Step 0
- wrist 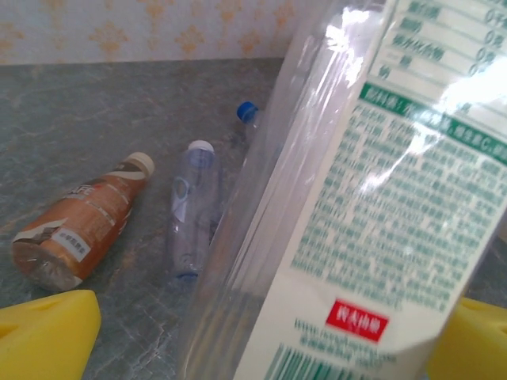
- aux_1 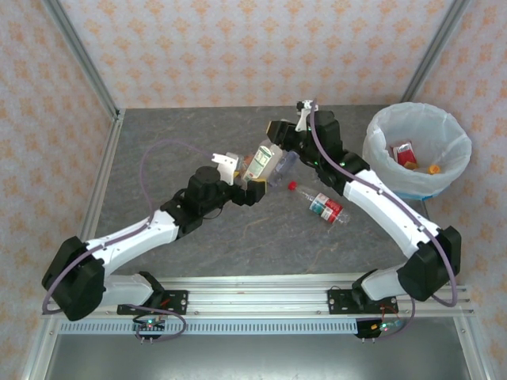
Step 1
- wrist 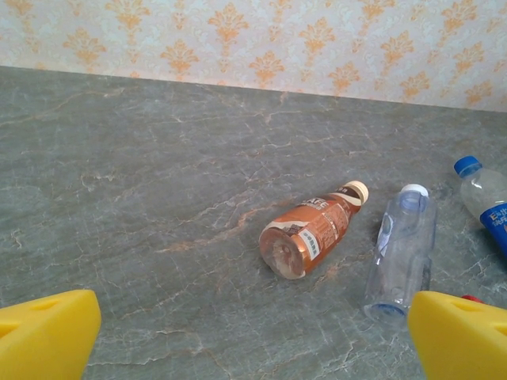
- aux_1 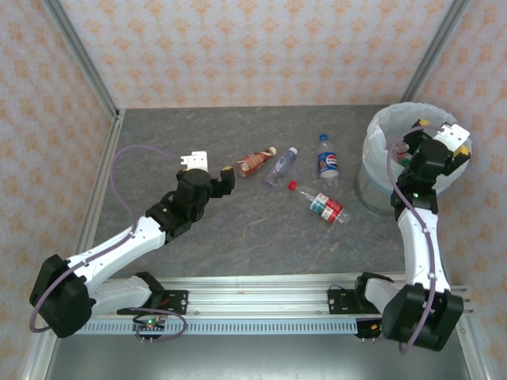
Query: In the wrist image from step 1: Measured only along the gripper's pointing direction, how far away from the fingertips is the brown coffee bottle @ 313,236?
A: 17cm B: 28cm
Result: A
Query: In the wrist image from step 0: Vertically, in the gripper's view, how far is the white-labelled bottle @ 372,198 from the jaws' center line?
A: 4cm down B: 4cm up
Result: B
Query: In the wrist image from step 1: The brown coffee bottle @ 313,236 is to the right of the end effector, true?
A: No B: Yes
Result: B
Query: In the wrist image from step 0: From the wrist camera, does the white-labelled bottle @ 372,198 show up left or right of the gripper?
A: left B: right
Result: B
